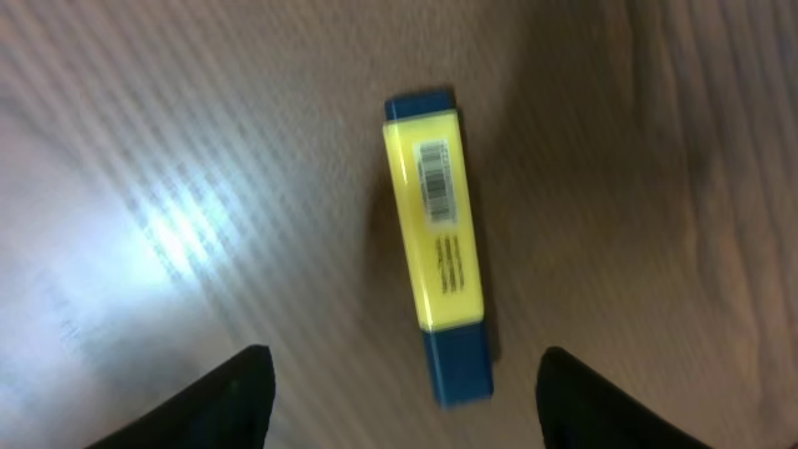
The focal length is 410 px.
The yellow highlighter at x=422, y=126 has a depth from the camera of 13 cm.
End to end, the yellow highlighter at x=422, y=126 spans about 11 cm.
